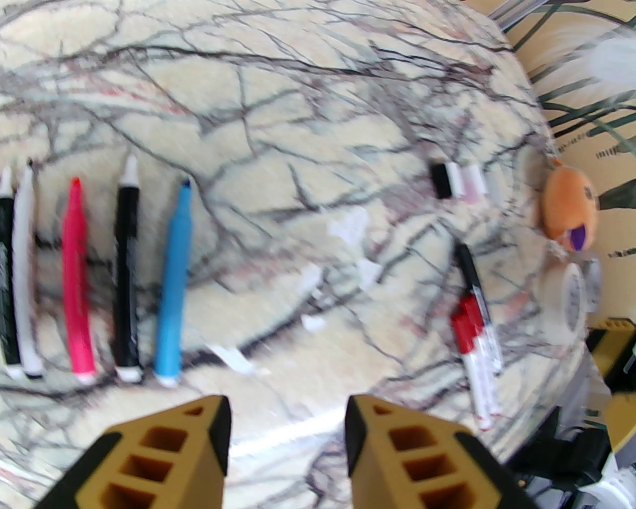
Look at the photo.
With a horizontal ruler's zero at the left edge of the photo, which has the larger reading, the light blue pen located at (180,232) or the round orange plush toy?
the round orange plush toy
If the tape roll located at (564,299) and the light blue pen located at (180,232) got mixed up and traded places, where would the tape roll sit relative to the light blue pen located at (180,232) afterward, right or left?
left
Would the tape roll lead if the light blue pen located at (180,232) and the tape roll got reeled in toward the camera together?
no
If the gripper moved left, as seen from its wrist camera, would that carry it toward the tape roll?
no
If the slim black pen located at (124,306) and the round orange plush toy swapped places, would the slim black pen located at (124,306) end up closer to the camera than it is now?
no
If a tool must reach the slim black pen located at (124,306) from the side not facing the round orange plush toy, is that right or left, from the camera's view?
left
